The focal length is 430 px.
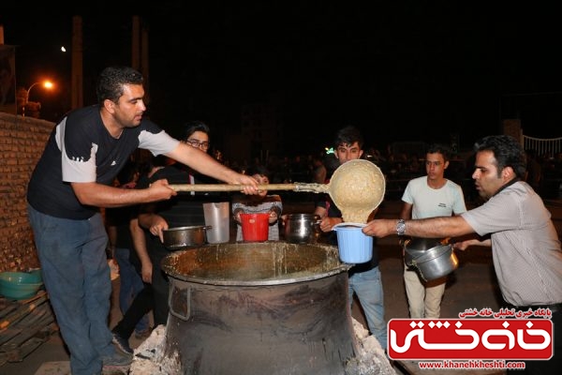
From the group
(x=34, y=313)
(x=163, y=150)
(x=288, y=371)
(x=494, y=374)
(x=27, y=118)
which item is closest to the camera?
(x=288, y=371)

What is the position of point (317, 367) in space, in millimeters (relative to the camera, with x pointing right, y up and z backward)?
(206, -998, -2410)

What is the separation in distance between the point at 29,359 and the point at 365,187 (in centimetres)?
399

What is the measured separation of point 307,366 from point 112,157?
186 cm

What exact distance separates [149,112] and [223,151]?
91.2ft

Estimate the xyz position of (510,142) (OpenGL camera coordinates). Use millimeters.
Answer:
(1649, 326, -3107)

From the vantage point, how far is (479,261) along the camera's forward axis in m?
8.25

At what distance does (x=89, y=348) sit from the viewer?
2.97 metres

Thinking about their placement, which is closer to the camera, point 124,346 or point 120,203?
point 120,203

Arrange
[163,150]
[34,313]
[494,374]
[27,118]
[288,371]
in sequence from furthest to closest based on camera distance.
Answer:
[27,118]
[34,313]
[494,374]
[163,150]
[288,371]

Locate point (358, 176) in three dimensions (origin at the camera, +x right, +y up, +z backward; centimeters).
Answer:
(54, 8, -303)

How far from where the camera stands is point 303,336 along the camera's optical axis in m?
2.40

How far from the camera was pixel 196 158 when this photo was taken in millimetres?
3453

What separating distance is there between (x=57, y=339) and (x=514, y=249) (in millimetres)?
4835

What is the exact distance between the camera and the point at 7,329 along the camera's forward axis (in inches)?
179

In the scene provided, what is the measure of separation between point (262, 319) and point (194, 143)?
207 cm

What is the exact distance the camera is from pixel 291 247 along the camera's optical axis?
3424mm

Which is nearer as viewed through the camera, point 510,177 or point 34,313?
point 510,177

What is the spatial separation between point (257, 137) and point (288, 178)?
1734 inches

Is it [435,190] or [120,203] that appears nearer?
[120,203]

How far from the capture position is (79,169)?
2.66 meters

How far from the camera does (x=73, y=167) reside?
8.69 ft

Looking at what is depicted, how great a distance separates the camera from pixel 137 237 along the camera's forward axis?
4102mm
